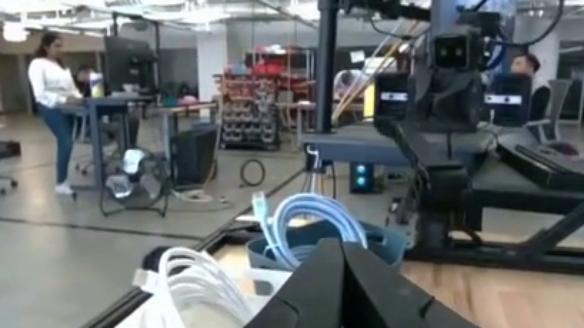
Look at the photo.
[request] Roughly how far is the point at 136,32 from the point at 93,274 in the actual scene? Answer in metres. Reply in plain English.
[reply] As the crow flies, the point at 136,32 to the point at 93,274 is 3.058 m.
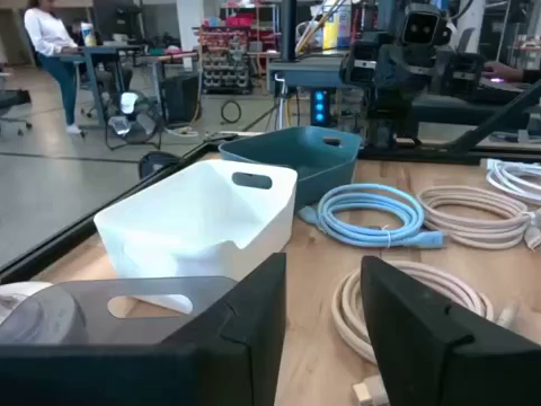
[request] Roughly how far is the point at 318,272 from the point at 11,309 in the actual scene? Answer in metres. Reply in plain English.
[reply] As the crow flies, the point at 318,272 to the point at 11,309 is 0.222 m.
